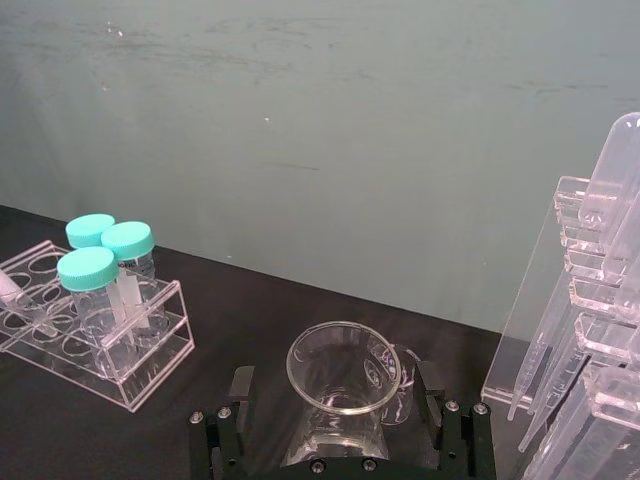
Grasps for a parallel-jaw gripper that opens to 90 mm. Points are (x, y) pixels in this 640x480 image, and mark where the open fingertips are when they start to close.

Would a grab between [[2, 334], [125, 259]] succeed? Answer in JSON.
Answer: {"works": false, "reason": "finger_hits_object"}

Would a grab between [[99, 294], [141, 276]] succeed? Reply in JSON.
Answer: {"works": false, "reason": "too_narrow"}

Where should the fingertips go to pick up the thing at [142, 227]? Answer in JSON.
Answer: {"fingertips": [[56, 291], [171, 254]]}

